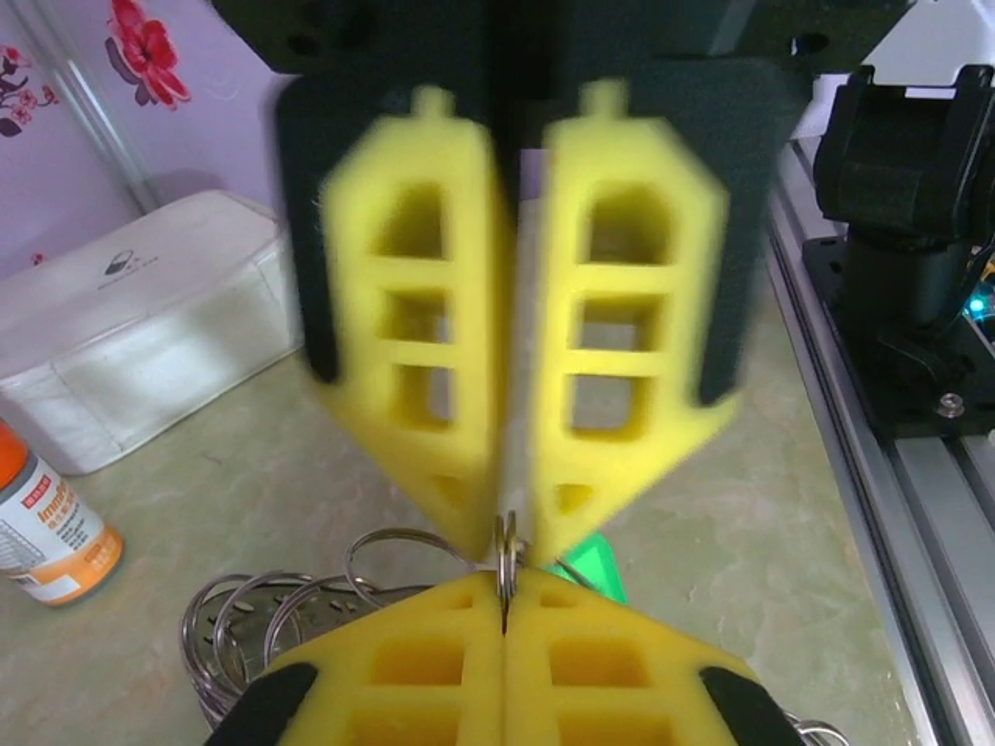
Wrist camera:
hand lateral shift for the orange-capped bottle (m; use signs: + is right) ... -0.252
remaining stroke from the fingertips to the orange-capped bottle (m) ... 0.176
